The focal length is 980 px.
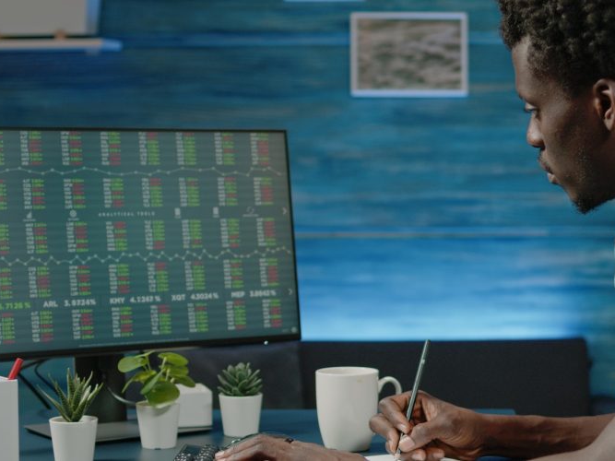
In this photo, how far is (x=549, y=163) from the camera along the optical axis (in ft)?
3.94

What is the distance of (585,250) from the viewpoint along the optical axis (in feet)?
11.6

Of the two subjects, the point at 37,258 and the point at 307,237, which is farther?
the point at 307,237

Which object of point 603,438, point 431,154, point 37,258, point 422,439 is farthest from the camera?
point 431,154

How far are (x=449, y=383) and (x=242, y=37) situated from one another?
1.47m

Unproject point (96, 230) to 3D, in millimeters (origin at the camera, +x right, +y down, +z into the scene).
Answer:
(-362, 1, 1699)

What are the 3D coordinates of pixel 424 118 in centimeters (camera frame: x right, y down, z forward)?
(43, -41, 358)

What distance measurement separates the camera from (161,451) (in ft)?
5.11

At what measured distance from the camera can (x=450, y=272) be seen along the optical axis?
360 centimetres

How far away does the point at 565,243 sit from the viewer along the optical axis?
11.7 feet

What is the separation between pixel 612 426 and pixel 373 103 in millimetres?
2674

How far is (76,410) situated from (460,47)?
96.3 inches

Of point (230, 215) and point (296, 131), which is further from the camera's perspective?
point (296, 131)

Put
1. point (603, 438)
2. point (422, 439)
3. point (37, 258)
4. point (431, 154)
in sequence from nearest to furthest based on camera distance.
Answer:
point (603, 438) → point (422, 439) → point (37, 258) → point (431, 154)

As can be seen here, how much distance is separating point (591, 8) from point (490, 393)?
7.96 feet

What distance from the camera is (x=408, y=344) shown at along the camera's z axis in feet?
11.2

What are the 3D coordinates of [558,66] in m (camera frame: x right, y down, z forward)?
(0.29, -0.19, 1.12)

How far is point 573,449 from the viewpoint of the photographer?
1454 millimetres

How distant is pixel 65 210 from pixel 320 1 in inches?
83.8

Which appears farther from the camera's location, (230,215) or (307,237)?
(307,237)

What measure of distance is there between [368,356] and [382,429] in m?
1.96

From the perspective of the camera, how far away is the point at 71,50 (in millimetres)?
3713

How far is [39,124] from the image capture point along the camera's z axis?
371 centimetres
